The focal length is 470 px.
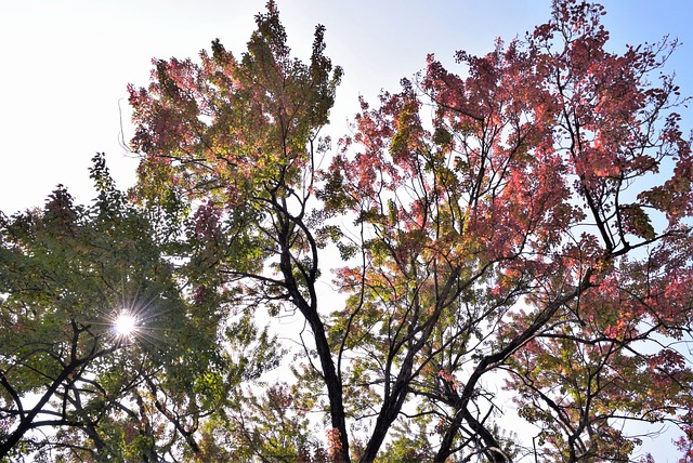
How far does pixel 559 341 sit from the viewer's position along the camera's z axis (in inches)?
454

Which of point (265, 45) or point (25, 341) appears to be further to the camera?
point (265, 45)

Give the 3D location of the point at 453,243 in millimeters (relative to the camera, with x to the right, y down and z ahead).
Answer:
(1919, 224, 8422)

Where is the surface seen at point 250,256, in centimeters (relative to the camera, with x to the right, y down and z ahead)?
(-172, 46, 841)

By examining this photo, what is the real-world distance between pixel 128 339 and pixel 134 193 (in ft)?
11.2

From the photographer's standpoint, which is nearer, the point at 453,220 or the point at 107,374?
the point at 107,374

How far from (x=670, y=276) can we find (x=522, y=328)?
4.50m

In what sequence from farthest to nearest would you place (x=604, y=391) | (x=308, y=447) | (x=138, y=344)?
(x=604, y=391) → (x=308, y=447) → (x=138, y=344)

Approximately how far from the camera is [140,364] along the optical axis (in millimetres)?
7027

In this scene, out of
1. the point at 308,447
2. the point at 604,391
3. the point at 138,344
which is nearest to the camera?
the point at 138,344

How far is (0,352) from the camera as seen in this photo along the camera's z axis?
21.3ft

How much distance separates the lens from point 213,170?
950cm

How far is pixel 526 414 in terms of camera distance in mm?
9914

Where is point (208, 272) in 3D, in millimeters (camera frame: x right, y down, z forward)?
(-2011, 591, 6816)

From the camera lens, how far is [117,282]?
6.17 metres

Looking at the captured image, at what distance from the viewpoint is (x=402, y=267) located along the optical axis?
30.9 ft

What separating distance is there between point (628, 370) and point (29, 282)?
11005mm

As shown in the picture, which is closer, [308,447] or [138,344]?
[138,344]

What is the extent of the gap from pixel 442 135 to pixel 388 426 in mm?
5310

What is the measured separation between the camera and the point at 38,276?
6.34 meters

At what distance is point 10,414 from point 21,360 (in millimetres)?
894

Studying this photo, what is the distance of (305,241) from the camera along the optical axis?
11.5m

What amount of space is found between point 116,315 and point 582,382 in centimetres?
914
